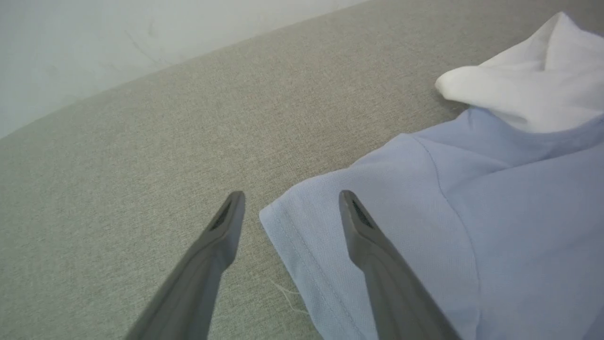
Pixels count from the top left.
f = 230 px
Estimate how far from the lens pixel (287, 92) is.
1. 0.402 m 2. 0.095 m 3. 0.153 m 4. 0.248 m
Answer: 4
What is the distance between the camera and pixel (309, 266)?
1. 0.146 m 2. 0.089 m
Answer: 1
Distance of pixel (154, 319) from the lens?
1. 0.015 m 2. 0.102 m 3. 0.028 m 4. 0.054 m
Answer: 4
What's the depth to pixel (437, 245)?
1. 0.101 m 2. 0.147 m
Answer: 2
Give me the range from the camera to pixel (152, 200).
1. 0.118 m 2. 0.197 m
Answer: 2
